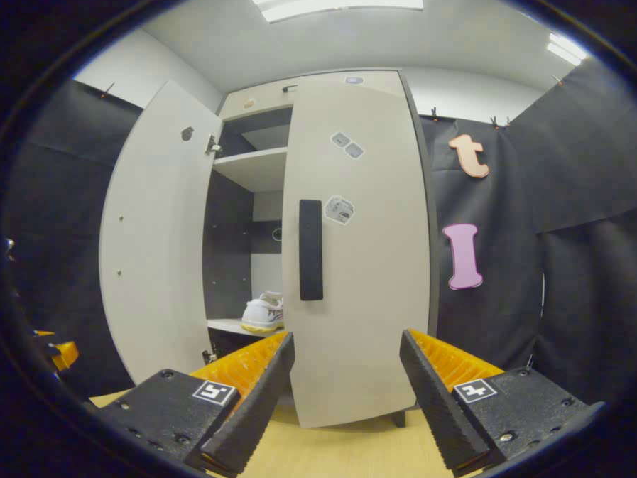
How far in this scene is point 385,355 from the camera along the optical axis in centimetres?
34.8

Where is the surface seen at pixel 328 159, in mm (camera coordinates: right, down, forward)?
(16, -167, 396)

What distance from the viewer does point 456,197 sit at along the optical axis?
0.84 metres

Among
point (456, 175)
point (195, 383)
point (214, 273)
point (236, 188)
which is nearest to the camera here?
point (195, 383)

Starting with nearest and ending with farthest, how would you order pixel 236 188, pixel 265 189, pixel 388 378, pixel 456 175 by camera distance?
pixel 388 378, pixel 236 188, pixel 265 189, pixel 456 175

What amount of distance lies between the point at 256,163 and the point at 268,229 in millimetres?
275

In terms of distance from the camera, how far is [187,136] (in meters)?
0.40

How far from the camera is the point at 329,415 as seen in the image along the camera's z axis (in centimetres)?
33.4

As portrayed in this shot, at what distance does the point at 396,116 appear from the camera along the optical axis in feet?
1.33

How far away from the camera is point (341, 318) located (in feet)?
1.19

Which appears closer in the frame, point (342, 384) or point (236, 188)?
point (342, 384)

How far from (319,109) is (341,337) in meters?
0.52

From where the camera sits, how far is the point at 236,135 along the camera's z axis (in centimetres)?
59.5

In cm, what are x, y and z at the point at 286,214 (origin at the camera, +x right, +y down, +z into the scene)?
(-5.5, -4.8, 38.6)

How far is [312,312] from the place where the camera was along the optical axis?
14.47 inches

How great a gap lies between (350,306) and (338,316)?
0.03 meters

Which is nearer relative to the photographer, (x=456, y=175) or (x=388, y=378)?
(x=388, y=378)

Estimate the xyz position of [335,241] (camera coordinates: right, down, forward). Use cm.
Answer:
(2.8, 0.4, 37.7)

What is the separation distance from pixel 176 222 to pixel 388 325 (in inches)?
18.23

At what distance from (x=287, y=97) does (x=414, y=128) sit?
1.120ft

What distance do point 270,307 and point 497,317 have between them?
0.94 metres

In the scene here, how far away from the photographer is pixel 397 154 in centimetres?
39.3

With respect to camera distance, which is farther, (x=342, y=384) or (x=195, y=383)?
(x=342, y=384)
